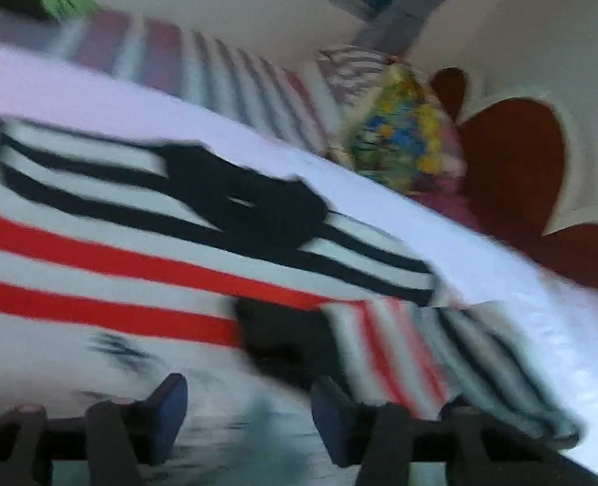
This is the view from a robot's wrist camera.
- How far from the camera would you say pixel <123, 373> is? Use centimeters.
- 18.0 centimeters.
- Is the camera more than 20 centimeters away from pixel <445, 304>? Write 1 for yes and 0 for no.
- 1
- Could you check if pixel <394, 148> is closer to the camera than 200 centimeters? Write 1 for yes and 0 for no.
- 1
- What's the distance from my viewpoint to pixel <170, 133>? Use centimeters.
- 35.4 centimeters.
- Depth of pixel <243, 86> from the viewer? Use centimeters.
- 142.4 centimeters.
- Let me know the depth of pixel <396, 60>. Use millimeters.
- 1609 millimeters.
